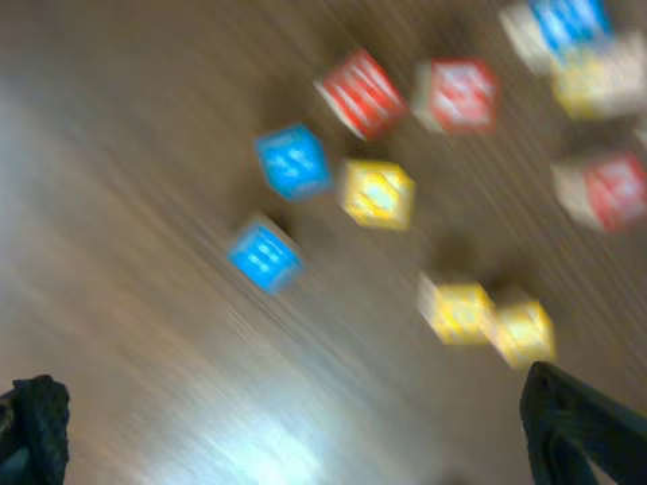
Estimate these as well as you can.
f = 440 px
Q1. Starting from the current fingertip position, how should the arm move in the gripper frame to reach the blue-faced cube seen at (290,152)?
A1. Right by 5 mm / up by 9 mm / forward by 174 mm.

